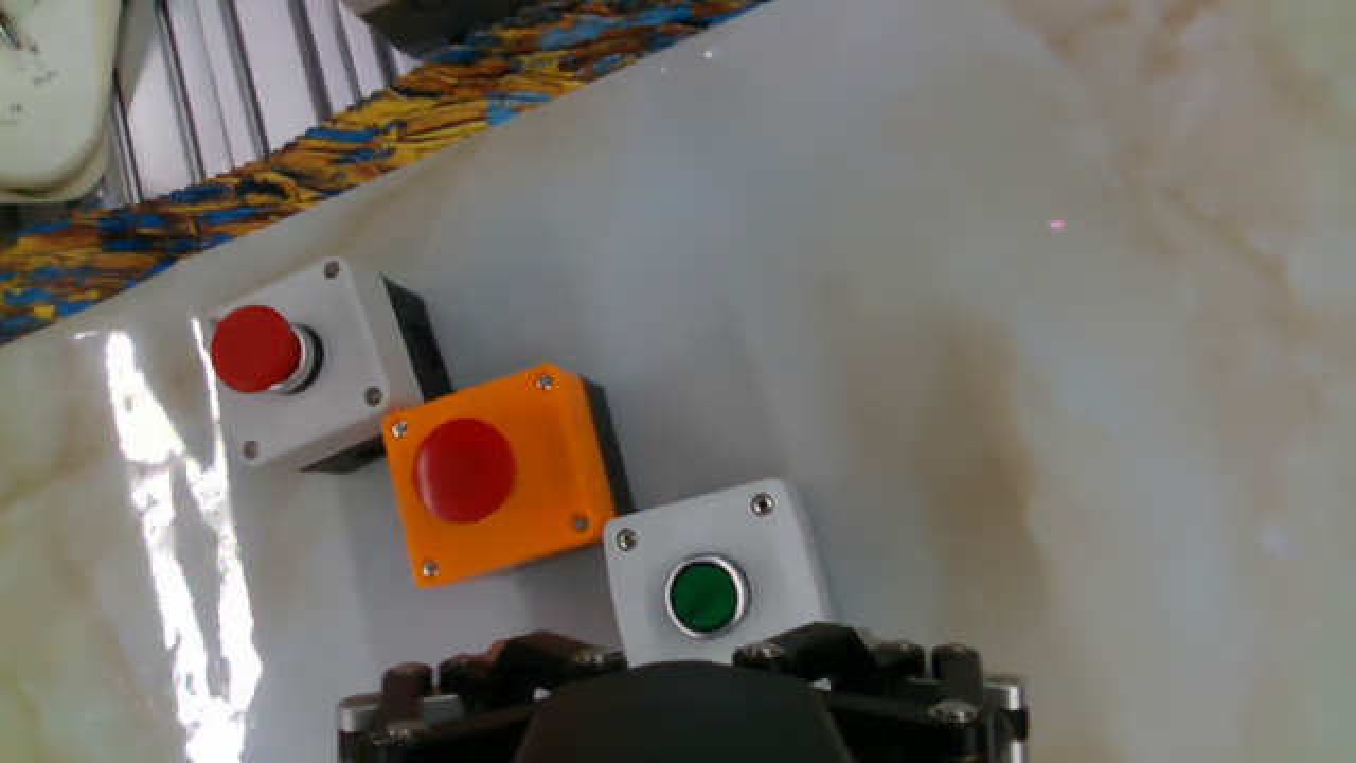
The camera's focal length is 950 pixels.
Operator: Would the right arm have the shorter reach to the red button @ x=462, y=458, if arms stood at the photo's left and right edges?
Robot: no
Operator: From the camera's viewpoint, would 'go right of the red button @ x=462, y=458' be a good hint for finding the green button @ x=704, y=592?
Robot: yes
